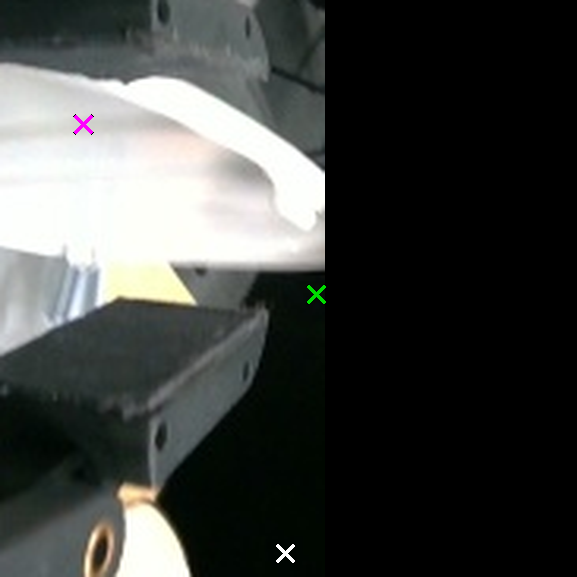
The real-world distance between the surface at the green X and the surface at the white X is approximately 0.59m.
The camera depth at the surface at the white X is 1.24m.
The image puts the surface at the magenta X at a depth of 0.15m.
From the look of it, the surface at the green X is 1.62m from the camera.
